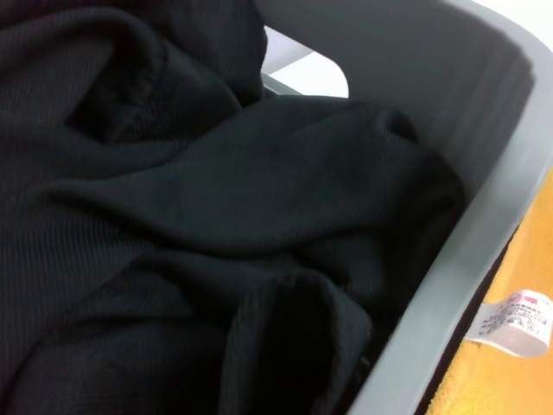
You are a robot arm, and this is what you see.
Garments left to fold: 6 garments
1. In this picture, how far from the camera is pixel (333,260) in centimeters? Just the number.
13.9
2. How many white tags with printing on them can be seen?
There is one white printed tag.
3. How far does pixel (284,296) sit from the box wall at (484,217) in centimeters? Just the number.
4.6
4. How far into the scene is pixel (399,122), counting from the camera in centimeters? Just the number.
16.8
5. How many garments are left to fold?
There are 6 garments left to fold.
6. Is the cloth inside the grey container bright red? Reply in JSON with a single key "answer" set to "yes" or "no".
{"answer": "no"}
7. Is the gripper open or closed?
The gripper can't be seen in this photo, so there is no telling whether it is open or closed.
